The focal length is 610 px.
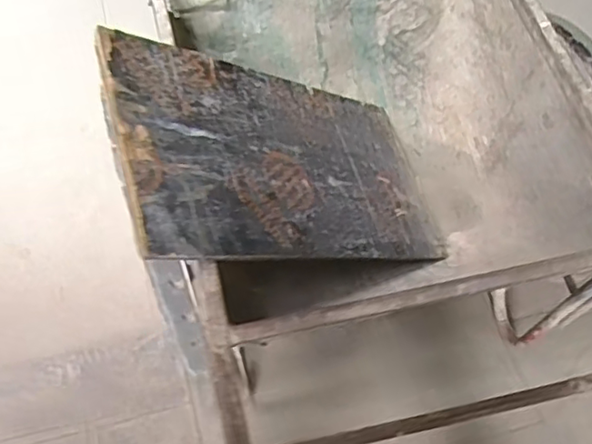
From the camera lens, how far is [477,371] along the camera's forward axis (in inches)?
56.71

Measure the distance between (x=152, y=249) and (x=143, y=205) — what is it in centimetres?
6.1

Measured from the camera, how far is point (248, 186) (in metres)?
0.929

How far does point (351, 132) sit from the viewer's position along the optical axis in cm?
122.3

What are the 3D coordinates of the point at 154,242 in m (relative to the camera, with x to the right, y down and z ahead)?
(-0.178, 0.026, 0.757)

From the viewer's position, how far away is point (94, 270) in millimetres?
1484

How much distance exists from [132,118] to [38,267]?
814mm

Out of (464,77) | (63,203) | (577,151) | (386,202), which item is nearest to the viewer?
(577,151)

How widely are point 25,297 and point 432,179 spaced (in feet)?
3.287

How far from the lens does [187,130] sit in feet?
2.929

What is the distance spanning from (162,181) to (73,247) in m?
0.812

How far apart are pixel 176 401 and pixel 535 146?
91.3cm

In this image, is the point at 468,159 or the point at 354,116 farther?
the point at 468,159

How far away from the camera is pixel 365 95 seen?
4.527ft

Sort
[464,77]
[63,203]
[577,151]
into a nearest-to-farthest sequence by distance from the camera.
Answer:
[577,151] < [464,77] < [63,203]

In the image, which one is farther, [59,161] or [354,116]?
[59,161]

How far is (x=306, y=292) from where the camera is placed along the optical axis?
1.220 metres

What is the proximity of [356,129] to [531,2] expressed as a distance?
0.383 metres

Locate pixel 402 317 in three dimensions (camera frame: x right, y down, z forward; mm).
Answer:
(250, 226, 1447)

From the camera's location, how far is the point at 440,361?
1.448m

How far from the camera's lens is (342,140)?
118.3cm

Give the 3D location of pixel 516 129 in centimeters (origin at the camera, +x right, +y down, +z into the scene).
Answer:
(41.8, -17.6, 118.0)
